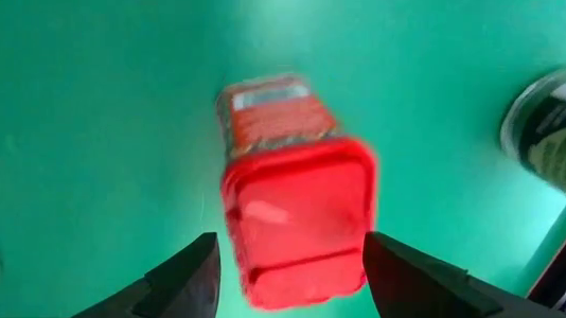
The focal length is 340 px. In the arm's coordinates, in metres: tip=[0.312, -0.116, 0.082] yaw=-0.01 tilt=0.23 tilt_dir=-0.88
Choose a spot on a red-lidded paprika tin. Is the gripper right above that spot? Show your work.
Red-lidded paprika tin: pixel (300, 173)
Spot straight below the gripper: (295, 238)
Offset right in the picture ≈ 0.000 m
Offset up in the picture ≈ 0.024 m
Picture right, in the arm's axes = (cos(yaw), sin(yaw)) = (cos(-0.01), sin(-0.01)) = (1.000, -0.010)
Picture up, in the arm's axes = (-sin(yaw), cos(yaw)) = (0.010, 1.000)
Move = offset right × picture right + offset up × picture up = 0.000 × (1.000, -0.010) + 0.024 × (0.010, 1.000) = (0.000, 0.024) m
New position = tip + move = (0.312, -0.116) + (0.000, 0.024) = (0.312, -0.092) m
Length of the move = √(0.000² + 0.024²) = 0.024 m
Lined up (within 0.02 m)? 0.024 ≥ 0.02, so no
